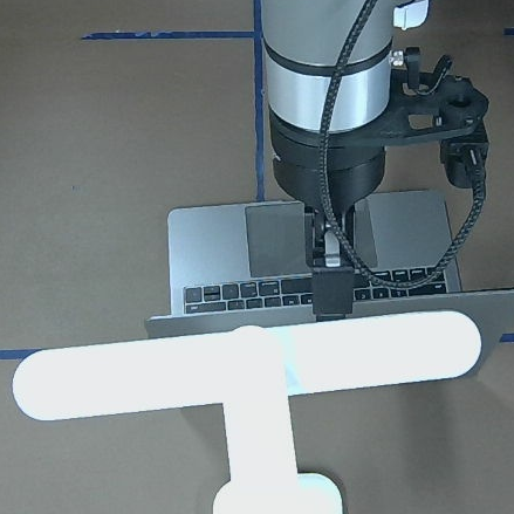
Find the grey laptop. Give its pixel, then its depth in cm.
(239, 266), 86.1 cm
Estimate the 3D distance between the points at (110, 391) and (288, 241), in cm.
42.8
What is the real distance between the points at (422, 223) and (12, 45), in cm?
53.7
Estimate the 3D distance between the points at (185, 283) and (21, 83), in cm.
33.3
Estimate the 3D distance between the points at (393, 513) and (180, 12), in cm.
64.3
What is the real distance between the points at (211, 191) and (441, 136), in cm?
46.1
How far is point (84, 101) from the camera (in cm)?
94.8
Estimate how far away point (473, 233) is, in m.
0.906
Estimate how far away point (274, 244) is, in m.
0.874
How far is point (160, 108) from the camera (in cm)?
95.1
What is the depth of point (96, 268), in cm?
86.1
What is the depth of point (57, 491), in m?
0.770
